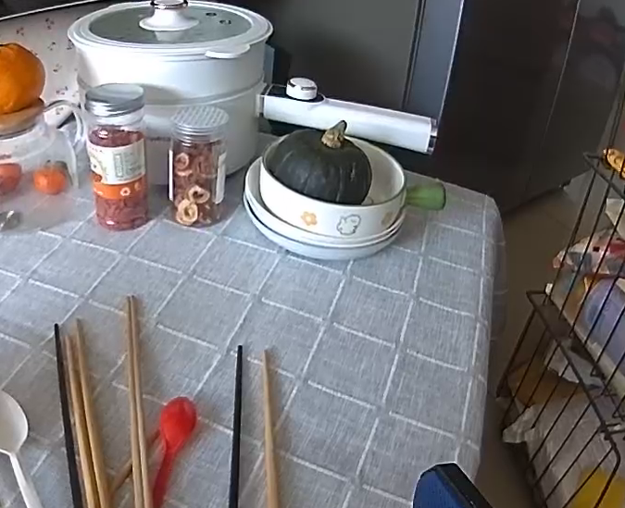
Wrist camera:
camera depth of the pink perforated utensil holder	no pink perforated utensil holder visible
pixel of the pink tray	no pink tray in view
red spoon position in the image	(156,487)
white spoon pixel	(10,443)
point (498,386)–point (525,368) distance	1.9 inches
